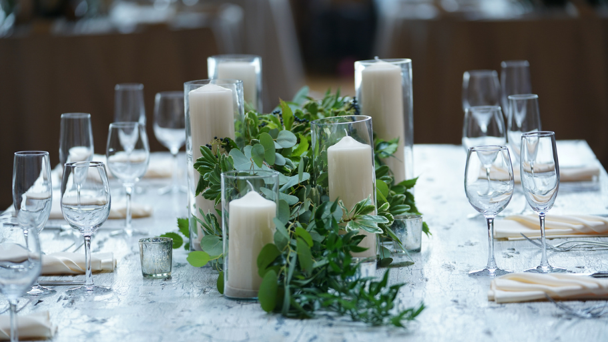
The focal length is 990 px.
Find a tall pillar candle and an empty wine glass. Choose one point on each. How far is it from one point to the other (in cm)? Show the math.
Tall pillar candle: pixel (352, 181), depth ≈ 158.9 cm
Empty wine glass: pixel (33, 198), depth ≈ 163.4 cm
Gap in the image plane ≈ 52.7 cm
Depth gap = 163.4 - 158.9 = 4.5 cm
Distance = sqrt(gap in the image plane^2 + depth gap^2) = sqrt(52.7^2 + 4.5^2) = 52.9 cm
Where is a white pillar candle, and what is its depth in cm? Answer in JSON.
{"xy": [209, 127], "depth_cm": 170.7}
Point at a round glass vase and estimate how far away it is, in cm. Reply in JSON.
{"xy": [206, 129], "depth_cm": 171.0}
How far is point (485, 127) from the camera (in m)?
2.10
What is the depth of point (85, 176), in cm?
156.9
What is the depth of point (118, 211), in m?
2.06
